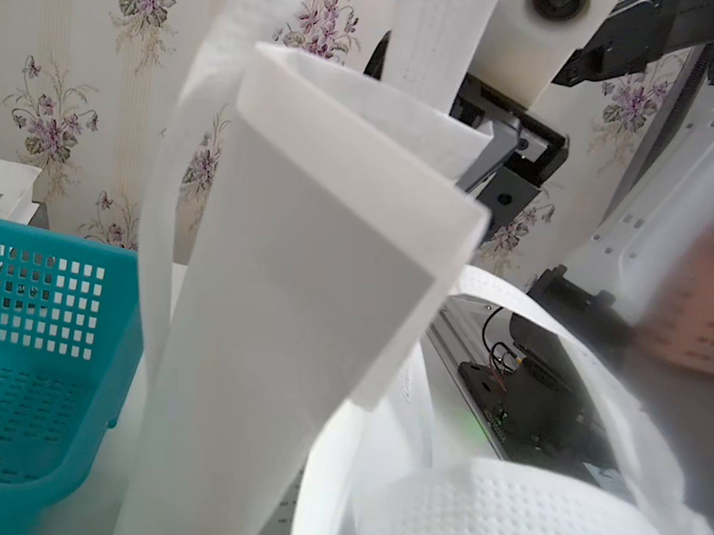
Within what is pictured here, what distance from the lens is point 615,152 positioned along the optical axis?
0.882 meters

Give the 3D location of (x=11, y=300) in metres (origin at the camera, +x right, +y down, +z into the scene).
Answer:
(-0.292, 0.026, 0.413)

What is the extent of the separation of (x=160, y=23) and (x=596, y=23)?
1.947 feet

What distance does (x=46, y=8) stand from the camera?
625mm

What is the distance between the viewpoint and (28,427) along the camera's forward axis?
364 millimetres

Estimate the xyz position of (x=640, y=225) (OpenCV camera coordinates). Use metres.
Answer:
(0.225, -0.032, 0.522)

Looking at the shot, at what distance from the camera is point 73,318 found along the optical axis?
42.6 centimetres

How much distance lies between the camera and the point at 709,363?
89.7 cm

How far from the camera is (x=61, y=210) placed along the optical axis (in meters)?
0.721

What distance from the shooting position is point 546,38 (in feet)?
0.769

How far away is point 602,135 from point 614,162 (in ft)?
0.147

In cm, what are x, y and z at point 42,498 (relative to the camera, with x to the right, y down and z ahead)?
(-13.5, 9.4, 21.2)

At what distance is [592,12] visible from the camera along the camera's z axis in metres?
0.223

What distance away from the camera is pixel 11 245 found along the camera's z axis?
15.91 inches
